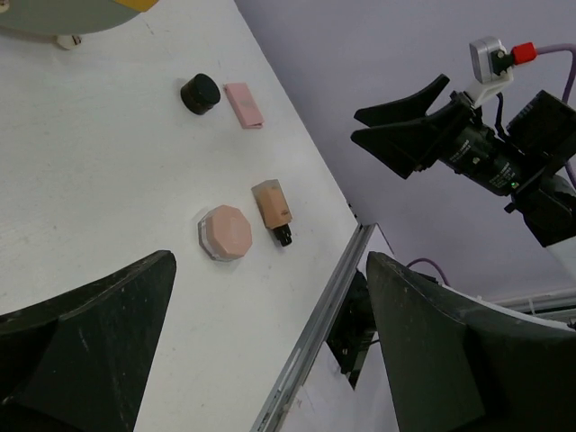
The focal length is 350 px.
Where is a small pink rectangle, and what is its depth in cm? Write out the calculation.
Pixel: (248, 114)
Endpoints: (233, 83), (255, 128)
Size in the image = sqrt((255 - 233)^2 + (128 - 83)^2) = 50 px
True size: about 8.2 cm
Distance from the camera = focal length * true size / size in the image = 350 * 8.2 / 50 = 57.4 cm
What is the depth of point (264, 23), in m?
0.747
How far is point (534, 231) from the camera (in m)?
0.420
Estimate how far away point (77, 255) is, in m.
0.310
